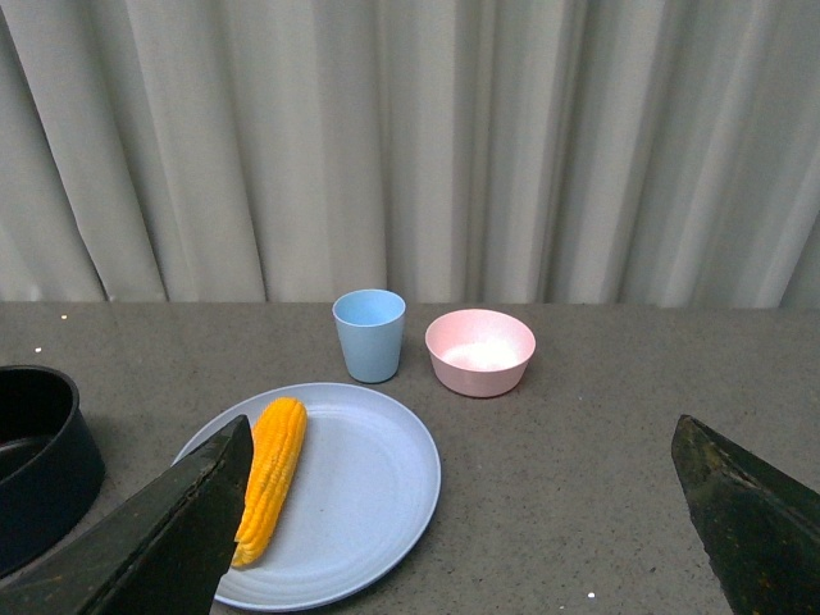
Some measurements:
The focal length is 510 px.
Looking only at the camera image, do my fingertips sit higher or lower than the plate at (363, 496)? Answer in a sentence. The fingertips are higher in the camera image.
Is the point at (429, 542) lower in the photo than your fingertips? Yes.
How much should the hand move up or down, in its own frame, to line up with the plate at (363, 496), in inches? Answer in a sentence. The plate is 10.8 inches down.
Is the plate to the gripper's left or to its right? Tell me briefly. Left!
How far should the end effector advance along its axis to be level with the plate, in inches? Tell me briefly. 8.4 inches ahead.
